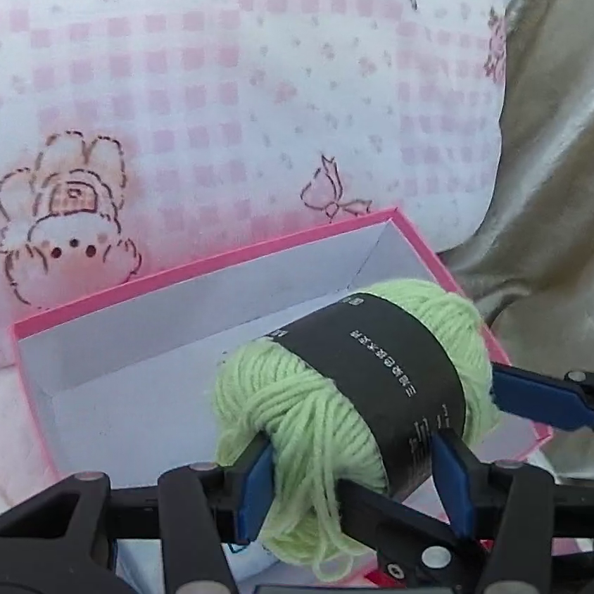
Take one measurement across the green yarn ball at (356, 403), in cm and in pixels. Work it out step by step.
Physical size ≈ 6.6 cm
Endpoints: (310, 314), (405, 497)
Size in pixels = √((405 − 310)² + (497 − 314)²) = 206 px
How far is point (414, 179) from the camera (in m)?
0.465
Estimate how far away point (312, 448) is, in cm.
14.0
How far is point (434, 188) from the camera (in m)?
0.481
